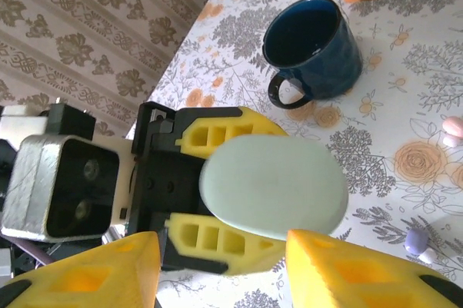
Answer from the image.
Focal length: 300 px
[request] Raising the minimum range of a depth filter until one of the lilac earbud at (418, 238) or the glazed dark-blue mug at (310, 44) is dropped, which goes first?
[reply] the lilac earbud
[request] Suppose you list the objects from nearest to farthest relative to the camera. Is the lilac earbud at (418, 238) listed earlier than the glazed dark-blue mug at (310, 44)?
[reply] yes
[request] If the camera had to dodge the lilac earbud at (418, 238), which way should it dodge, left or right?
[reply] left
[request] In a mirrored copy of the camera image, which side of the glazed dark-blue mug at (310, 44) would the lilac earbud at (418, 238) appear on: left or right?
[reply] left
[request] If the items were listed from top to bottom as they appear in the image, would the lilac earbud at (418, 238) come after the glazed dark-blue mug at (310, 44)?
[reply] yes
